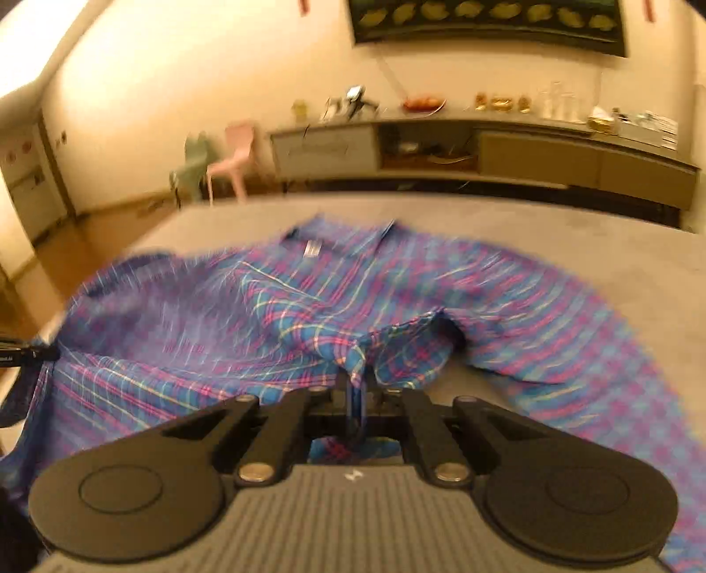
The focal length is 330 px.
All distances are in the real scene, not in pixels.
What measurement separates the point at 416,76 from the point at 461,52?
299 mm

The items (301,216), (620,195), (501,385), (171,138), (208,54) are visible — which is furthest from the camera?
(171,138)

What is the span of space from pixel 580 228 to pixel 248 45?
91.10 inches

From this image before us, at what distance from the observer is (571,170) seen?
46.95 inches

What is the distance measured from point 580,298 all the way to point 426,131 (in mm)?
1604

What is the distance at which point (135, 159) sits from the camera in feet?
8.413

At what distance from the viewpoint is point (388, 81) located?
156.3cm

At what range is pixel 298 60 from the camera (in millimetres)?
1614

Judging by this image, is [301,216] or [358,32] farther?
[358,32]

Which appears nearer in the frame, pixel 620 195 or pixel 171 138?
pixel 620 195

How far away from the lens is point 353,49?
1.482 m

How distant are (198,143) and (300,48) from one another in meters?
1.165

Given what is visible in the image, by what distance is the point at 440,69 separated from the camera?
1.421 metres

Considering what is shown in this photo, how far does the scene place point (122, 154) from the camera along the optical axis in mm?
2580

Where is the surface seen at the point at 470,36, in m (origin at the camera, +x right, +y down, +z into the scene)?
(0.577, -1.394, 1.216)

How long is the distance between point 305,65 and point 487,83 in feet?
3.608

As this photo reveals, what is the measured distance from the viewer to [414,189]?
5.551ft

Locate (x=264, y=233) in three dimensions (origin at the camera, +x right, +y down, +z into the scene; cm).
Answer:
(-13.8, -10.2, 45.6)

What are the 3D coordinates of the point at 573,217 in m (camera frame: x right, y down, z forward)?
(0.294, -0.119, 0.370)

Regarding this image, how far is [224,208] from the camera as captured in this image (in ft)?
1.939

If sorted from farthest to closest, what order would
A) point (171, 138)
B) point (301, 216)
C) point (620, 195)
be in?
point (171, 138) > point (620, 195) > point (301, 216)

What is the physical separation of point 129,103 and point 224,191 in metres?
1.565

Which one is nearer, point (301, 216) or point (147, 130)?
point (301, 216)
